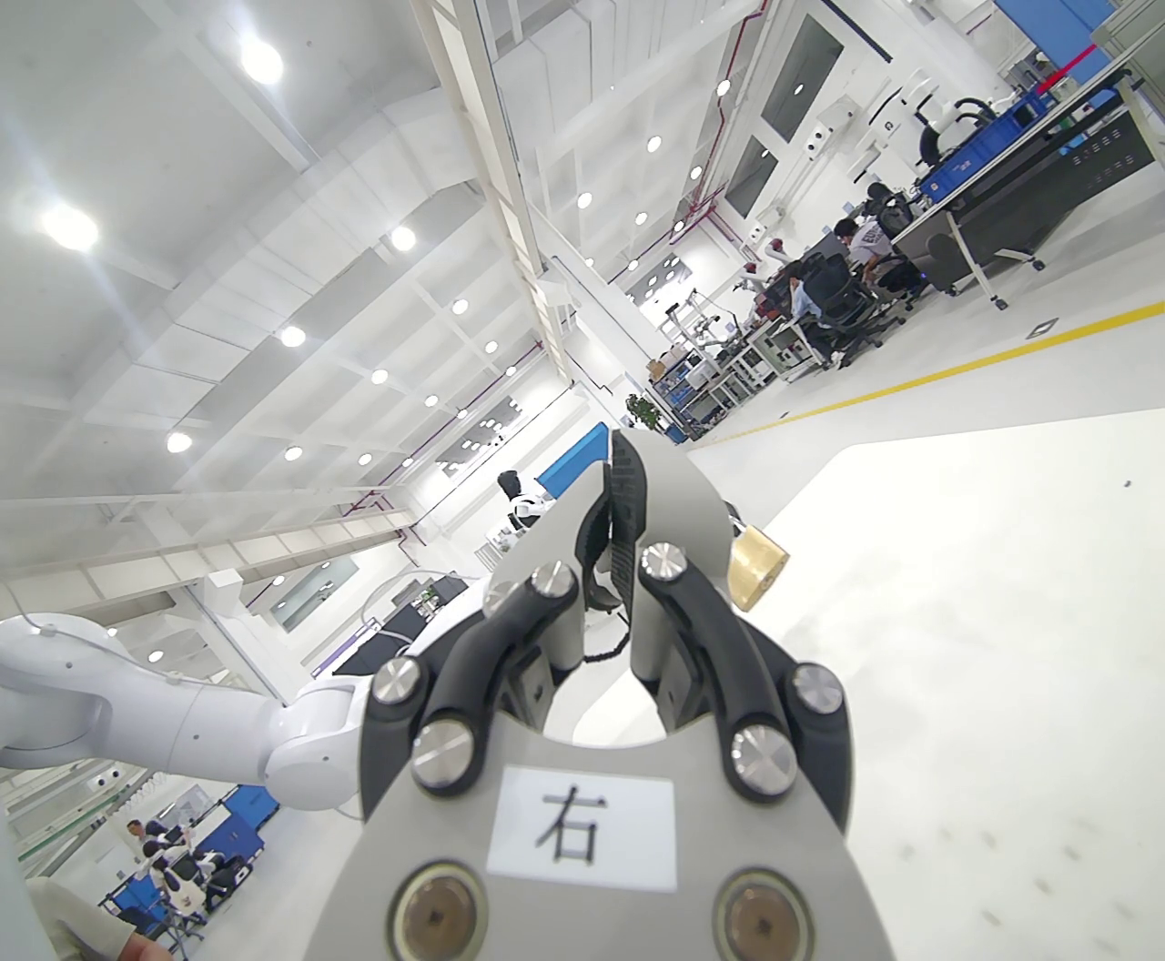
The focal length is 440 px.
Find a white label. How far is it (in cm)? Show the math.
Pixel: (560, 825)
Endpoints: (495, 820), (675, 837)
Apparent span = √((675 - 495)² + (837 - 820)²) = 181 px
Real span ≈ 2.1 cm
Distance from the camera = focal length × real span / apparent span = 440 × 2.1 / 181 = 5.1 cm
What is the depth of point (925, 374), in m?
2.372
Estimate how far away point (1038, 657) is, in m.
0.212
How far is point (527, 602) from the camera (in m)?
0.080
